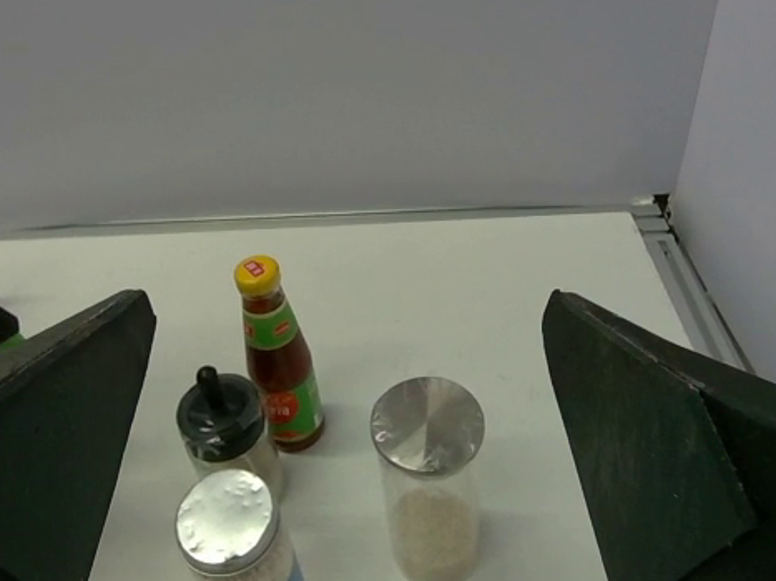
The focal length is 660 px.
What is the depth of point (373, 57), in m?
0.72
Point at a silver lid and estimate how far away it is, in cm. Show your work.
Pixel: (427, 422)
Edge pixels: (371, 426), (484, 426)
Size in the image = 484 − 371 = 113 px
Physical size ≈ 6.7 cm
Depth = focal length × physical size / size in the image = 660 × 6.7 / 113 = 39.1 cm
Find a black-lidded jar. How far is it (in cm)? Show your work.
Pixel: (221, 414)
Edge pixels: (186, 449), (264, 425)
Size in the image = √((264 − 186)² + (449 − 425)²) = 82 px
Physical size ≈ 5.6 cm
Depth = focal length × physical size / size in the image = 660 × 5.6 / 82 = 45.1 cm
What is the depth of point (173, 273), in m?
0.77
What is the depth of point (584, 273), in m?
0.69
